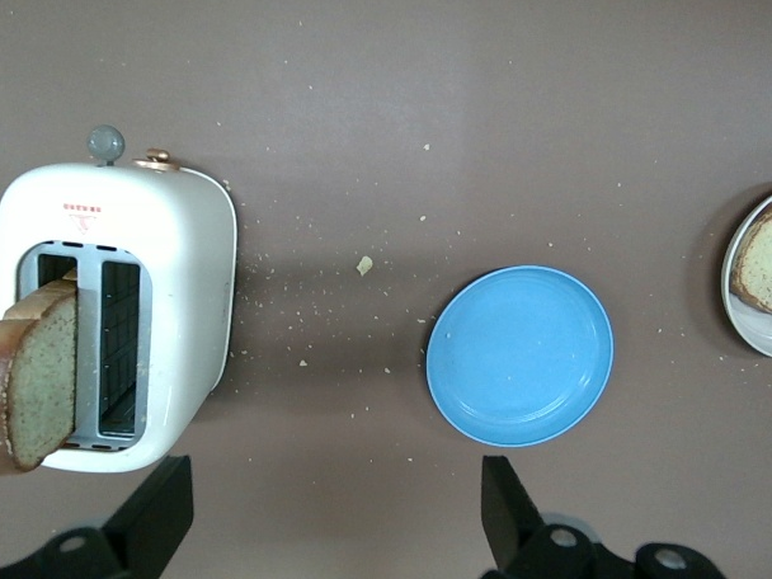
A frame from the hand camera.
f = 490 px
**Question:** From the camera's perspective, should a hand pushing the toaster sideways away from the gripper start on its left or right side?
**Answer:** Right.

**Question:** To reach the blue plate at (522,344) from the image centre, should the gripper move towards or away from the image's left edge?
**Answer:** Away from.

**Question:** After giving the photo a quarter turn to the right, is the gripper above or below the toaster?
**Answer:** Below.

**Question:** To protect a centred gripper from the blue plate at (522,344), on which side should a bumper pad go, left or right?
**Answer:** Right.

